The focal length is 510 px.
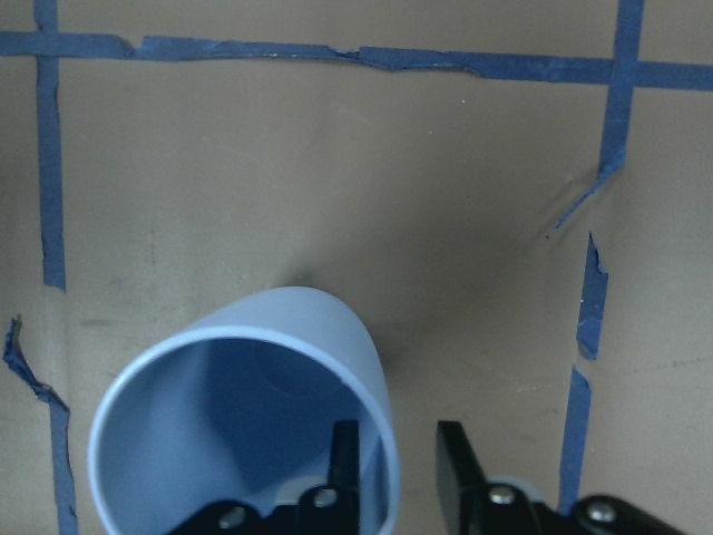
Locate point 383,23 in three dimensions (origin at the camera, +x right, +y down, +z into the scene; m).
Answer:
(0.008, -0.095, 0.204)

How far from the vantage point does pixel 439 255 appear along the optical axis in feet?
0.72

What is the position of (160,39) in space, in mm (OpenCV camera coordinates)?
(-82, -91, 209)

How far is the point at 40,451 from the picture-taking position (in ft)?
0.80

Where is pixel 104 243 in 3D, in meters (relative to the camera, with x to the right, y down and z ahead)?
(-0.113, -0.009, 0.225)

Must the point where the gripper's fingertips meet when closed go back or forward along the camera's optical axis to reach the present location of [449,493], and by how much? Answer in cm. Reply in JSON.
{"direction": "back", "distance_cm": 2.9}

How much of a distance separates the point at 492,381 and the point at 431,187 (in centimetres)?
8.9

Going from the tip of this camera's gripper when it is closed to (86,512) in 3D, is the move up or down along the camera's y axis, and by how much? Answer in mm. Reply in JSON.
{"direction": "down", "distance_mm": 60}

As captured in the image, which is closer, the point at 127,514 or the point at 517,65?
the point at 127,514

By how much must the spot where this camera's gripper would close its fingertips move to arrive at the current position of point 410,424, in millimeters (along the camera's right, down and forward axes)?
(11, 12, 72)

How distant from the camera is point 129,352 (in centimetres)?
23.3

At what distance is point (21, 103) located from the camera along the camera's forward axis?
216 millimetres

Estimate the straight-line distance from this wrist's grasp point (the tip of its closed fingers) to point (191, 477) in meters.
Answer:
0.07

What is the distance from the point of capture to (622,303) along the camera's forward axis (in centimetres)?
21.8

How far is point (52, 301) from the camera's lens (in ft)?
0.76

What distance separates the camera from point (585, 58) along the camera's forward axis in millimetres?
203

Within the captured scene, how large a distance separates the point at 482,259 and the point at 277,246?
0.287 feet

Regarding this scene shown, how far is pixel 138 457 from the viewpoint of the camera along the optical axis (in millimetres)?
144

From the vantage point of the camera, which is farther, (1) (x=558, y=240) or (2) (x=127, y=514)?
(1) (x=558, y=240)

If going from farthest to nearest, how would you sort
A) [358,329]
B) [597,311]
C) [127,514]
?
[597,311] → [358,329] → [127,514]

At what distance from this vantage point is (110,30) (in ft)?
0.69

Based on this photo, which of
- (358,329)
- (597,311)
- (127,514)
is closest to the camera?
(127,514)

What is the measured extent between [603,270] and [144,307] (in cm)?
19.9

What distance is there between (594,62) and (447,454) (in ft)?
0.53

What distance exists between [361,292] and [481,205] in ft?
0.21

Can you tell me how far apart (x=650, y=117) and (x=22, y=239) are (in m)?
0.27
